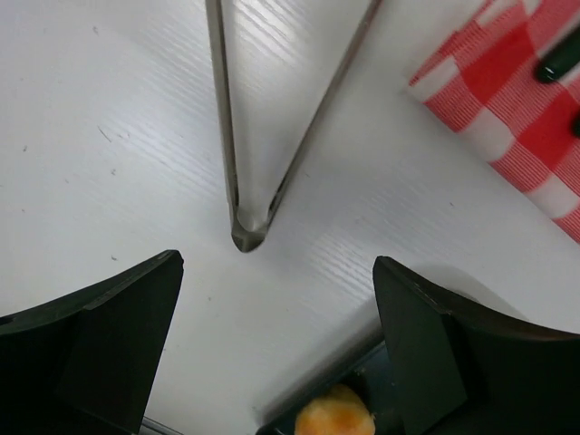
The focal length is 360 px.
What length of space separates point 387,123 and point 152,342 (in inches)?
6.29

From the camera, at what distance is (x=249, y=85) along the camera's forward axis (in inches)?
7.71

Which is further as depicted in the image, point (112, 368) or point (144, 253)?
point (144, 253)

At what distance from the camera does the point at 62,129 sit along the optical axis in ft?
0.708

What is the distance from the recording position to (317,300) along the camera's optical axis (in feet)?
0.853

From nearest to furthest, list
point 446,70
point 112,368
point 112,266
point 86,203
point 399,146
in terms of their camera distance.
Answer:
point 112,368 < point 446,70 < point 399,146 < point 86,203 < point 112,266

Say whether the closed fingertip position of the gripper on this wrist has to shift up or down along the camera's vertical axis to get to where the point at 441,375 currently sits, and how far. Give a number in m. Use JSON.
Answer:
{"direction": "down", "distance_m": 0.020}

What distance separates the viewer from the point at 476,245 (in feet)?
0.751

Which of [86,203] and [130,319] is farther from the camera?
[86,203]

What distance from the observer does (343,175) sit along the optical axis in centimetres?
21.5

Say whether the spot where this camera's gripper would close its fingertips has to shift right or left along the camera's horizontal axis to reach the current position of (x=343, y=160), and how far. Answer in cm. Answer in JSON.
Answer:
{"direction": "right", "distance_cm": 3.7}

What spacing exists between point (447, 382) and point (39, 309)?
0.324 ft

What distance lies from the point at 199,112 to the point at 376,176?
0.361 feet

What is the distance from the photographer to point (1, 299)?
0.938 ft

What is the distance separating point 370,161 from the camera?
0.688 ft

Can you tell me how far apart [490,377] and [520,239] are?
0.646 ft

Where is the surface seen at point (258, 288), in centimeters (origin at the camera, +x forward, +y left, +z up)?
(25.9, 2.3, -4.9)

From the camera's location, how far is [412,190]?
0.216 m

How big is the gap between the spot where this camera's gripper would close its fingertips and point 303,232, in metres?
0.088

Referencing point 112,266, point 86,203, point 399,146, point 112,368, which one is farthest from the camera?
point 112,266

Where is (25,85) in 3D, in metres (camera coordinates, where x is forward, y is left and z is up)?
(0.206, 0.154, 0.079)

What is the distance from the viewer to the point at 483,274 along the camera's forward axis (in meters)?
0.238

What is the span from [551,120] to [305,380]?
25.3cm

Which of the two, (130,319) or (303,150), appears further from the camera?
(303,150)

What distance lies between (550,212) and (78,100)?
0.925 feet

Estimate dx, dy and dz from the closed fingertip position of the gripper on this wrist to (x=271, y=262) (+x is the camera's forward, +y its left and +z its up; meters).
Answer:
(0.099, 0.007, -0.012)

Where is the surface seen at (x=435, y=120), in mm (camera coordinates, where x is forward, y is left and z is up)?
(196, -80, 56)
